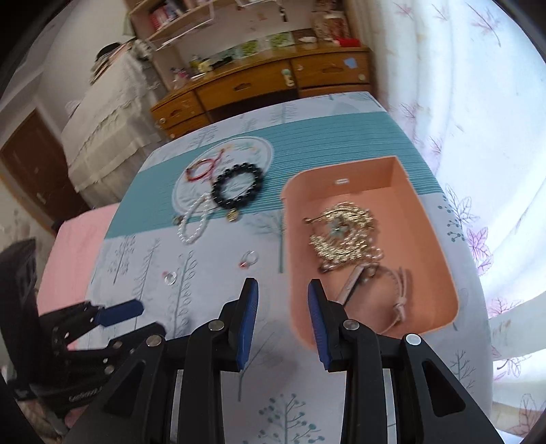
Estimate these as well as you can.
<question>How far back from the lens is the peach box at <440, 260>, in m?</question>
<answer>It's roughly 0.133 meters from the lens.</answer>
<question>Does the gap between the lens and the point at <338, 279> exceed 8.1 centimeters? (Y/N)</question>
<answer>Y.</answer>
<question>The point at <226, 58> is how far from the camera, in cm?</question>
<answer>I'd estimate 99.2 centimeters.</answer>
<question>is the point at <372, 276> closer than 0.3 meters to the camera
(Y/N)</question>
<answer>Y.</answer>
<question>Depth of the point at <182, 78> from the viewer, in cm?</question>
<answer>The depth is 91.8 centimeters.</answer>
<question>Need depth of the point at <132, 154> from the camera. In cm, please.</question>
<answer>I'd say 104.8 centimeters.</answer>
